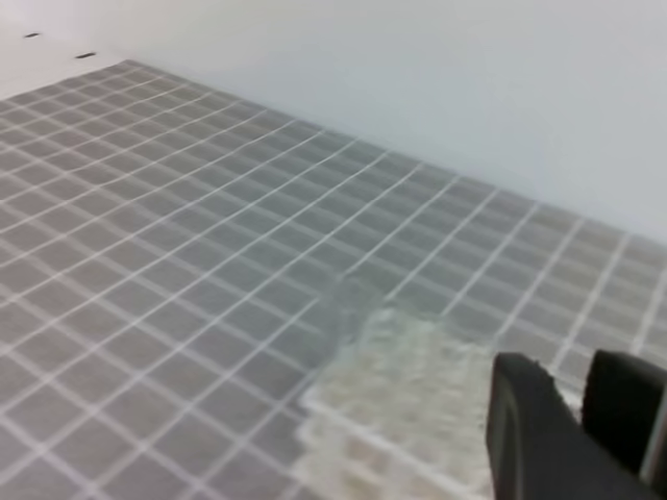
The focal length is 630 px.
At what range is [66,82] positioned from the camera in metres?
0.893

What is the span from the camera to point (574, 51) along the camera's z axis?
62.6cm

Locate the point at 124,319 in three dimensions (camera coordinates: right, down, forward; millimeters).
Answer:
(-155, 40, 499)

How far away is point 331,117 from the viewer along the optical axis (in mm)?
828

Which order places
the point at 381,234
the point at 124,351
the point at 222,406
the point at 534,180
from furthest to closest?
1. the point at 534,180
2. the point at 381,234
3. the point at 124,351
4. the point at 222,406

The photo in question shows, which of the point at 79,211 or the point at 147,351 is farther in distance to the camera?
the point at 79,211

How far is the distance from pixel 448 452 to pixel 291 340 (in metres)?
0.147

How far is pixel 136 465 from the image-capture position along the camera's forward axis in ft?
1.283

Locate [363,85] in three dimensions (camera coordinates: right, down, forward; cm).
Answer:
(5.0, -22.3, 77.9)

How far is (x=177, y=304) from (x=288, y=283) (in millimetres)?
96

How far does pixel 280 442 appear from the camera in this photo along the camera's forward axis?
0.414 m

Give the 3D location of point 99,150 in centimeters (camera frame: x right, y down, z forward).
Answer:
(-25.6, -13.5, 73.2)

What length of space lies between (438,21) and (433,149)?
0.145 m

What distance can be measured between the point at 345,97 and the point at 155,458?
0.543 metres

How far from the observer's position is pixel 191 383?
450mm

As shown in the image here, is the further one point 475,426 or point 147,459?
point 475,426

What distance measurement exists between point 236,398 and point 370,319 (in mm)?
138

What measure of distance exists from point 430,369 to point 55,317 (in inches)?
11.47

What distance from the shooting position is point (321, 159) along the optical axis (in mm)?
761

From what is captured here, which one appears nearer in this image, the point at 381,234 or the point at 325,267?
the point at 325,267

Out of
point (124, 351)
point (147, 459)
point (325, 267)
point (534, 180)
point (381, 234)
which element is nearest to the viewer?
point (147, 459)

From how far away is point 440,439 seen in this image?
0.427 m

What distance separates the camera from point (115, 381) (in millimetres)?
445
